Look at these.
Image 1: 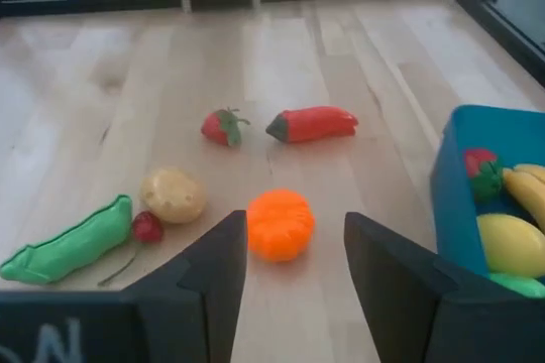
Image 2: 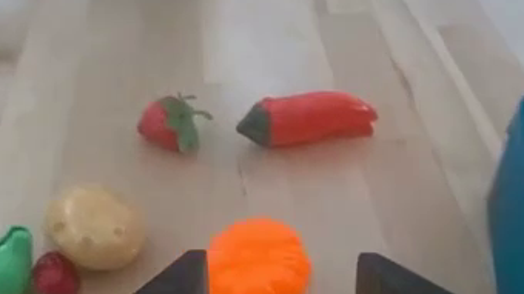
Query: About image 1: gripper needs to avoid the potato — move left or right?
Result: right
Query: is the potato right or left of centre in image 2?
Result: left
